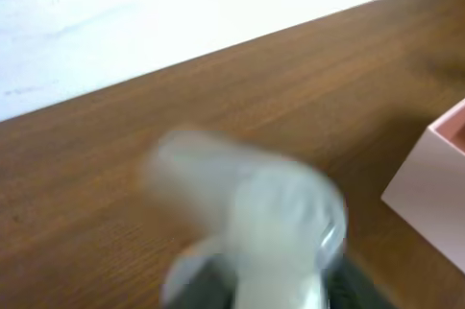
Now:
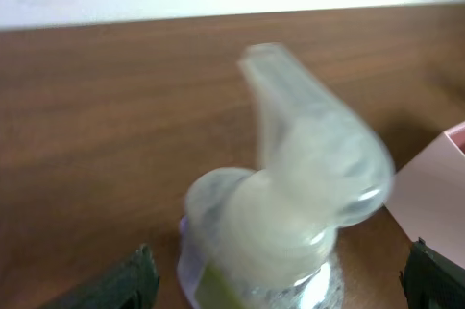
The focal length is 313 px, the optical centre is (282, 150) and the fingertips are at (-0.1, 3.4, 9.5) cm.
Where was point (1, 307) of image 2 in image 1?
out of view
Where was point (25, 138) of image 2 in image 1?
[31, 221]
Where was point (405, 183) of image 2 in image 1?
[405, 182]
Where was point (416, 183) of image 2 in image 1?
[416, 180]
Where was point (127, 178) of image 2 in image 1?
[131, 239]
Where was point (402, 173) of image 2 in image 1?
[400, 172]
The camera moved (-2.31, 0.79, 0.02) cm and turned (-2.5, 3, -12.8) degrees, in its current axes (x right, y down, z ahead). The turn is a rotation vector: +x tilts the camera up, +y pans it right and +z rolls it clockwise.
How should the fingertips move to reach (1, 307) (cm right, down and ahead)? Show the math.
Same point in image 1: out of view, so can't triangulate
Depth ~ 16.9 cm
Right of the camera ~ -15.3 cm
Down from the camera ~ 8.6 cm
From the fingertips = (right, down, depth) - fingertips = (-15.3, 8.6, 16.9) - (-0.1, 3.4, 9.5) = (-15.2, 5.2, 7.4) cm
If I closed now, would that point be between the fingertips? no
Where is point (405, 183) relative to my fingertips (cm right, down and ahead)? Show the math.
Same point in image 1: (405, 182)
Lens distortion: small
Without the rotation = (405, 182) rotated by (2.5, -3, 12.8) degrees = (378, 192)
Shift in x = 378 - 405 = -27 px
Pixels from centre = 378 - 282 = 96 px
Depth = (focal length * move right - pixels from centre * move ahead) / shift = (313 * (-2.31) - 96 * 0.02) / (-27) = (-723.03 - 1.92) / (-27) = -724.95 / (-27) = 26.9 cm
Right of the camera = (x - centre x) * depth / focal length = (405 - 282) * 26.9 / 313 = 10.6 cm
Down from the camera = (y - centre y) * depth / focal length = (183 - 150) * 26.9 / 313 = 2.8 cm
From the fingertips = (right, down, depth) - fingertips = (10.6, 2.8, 26.9) - (-0.1, 3.4, 9.5) = (10.7, -0.6, 17.4) cm
If I closed now, would that point be between the fingertips? no
